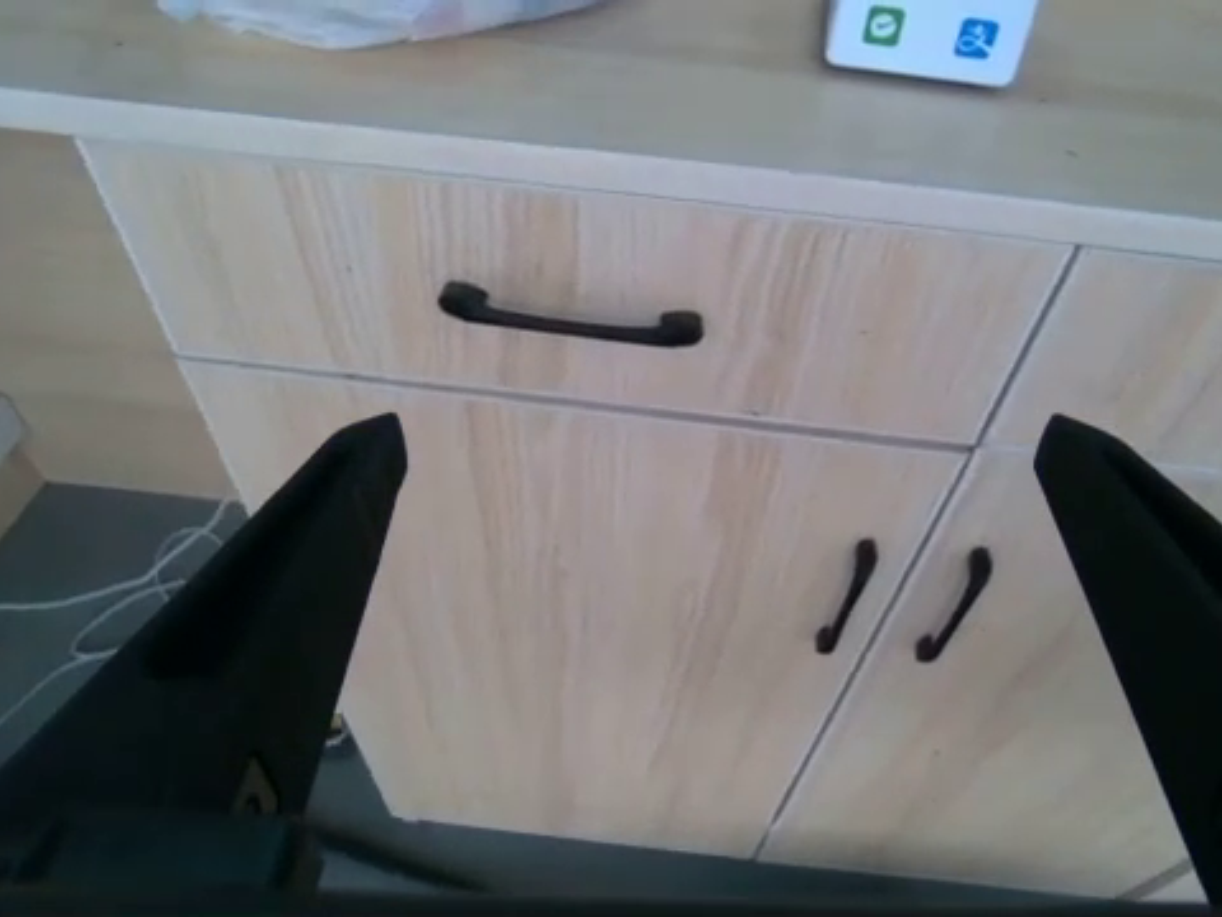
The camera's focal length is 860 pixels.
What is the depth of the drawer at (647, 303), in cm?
41.5
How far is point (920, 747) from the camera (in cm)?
75.3
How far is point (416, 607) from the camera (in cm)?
65.2
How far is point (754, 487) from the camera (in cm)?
50.8
